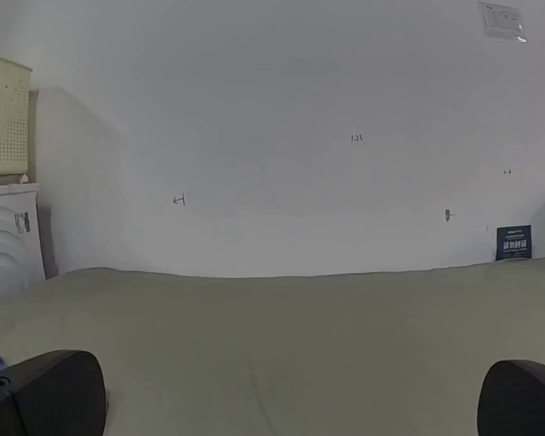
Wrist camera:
Question: Which is nearer to us in this shot, point <453, 356> or point <505, 133>?
Answer: Point <453, 356>, by the look of it.

Question: Distance of point <100, 188> from the lens? (in inches)
Answer: Maybe 47.2 inches.

Question: Can you measure point <517, 230> to point <44, 70>? (in inches)
Answer: 82.3 inches or so.

Question: How far are point <505, 133> and point <490, 178> from each other? (in inches)
Answer: Close to 7.6 inches.

Question: Where along the depth axis is point <37, 32>, counting from the camera? (in inches)
Answer: Depth: 44.9 inches.

Question: How far is point <37, 32> away from point <100, 188>? (in inches)
Answer: 33.5 inches

